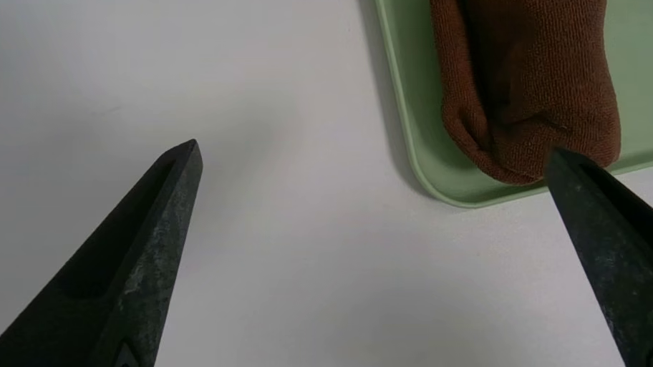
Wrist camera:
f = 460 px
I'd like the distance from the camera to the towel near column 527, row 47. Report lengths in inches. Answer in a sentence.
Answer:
The depth of the towel near column 527, row 47 is 7.8 in.
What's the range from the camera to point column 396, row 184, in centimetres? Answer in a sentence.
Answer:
Point column 396, row 184 sits 25.6 cm from the camera.
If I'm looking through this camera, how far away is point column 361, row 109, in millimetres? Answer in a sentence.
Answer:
Point column 361, row 109 sits 253 mm from the camera.
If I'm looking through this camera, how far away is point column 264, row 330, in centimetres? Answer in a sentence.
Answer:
Point column 264, row 330 appears at a camera distance of 25.0 cm.
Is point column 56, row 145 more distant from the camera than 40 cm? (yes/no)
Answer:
No
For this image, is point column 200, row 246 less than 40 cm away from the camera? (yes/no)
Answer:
Yes
